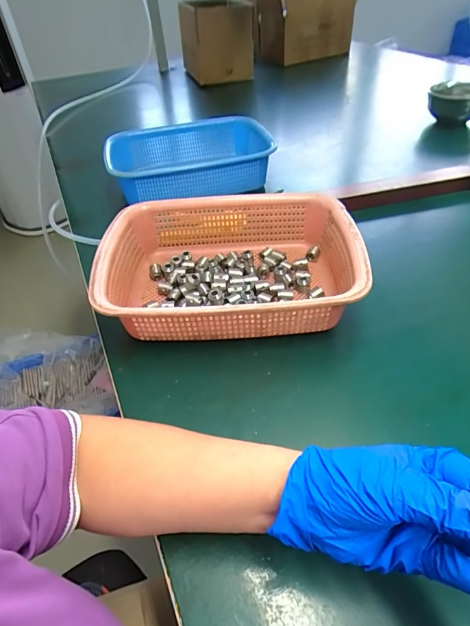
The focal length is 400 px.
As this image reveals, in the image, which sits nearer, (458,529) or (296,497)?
(458,529)

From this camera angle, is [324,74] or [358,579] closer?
[358,579]

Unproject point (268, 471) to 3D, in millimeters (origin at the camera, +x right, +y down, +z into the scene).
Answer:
(22, 103, 259)

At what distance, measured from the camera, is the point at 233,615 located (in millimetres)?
265

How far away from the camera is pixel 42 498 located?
25.6 cm

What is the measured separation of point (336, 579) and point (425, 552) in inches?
3.43

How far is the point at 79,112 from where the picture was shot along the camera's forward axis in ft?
4.212

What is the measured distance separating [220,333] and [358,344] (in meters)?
0.151

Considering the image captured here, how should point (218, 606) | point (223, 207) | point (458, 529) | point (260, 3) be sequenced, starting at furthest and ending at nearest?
point (260, 3), point (223, 207), point (218, 606), point (458, 529)

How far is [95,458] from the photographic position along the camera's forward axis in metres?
0.287

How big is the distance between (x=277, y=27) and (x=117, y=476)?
139.0 centimetres

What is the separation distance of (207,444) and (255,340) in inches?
6.88

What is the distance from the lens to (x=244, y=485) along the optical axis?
25.8 cm

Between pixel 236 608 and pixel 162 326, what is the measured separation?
0.250 m

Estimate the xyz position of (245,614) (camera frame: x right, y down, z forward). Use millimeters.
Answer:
(7, 201, 265)

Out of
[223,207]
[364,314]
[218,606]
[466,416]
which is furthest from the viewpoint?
[223,207]

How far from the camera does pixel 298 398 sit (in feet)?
1.301

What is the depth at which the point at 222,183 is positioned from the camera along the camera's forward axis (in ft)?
2.274

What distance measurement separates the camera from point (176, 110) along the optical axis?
1.291 meters

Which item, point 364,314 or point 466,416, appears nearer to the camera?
point 466,416

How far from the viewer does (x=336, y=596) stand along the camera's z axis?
0.893 feet

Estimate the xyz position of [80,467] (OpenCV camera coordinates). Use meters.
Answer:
(-0.110, 0.110, 0.284)

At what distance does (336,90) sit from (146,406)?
123.0 cm
